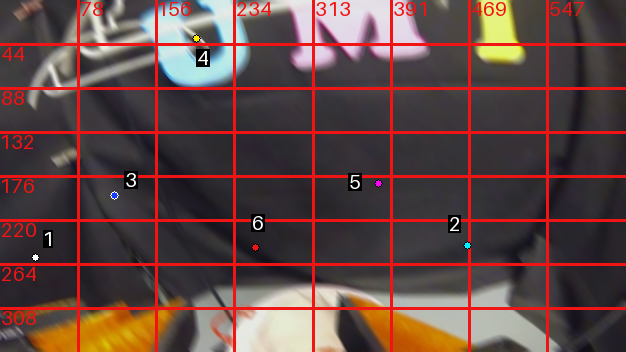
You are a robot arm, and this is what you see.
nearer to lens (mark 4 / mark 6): mark 4
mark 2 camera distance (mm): 985
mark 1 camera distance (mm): 786
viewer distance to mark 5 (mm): 883
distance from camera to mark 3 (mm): 964
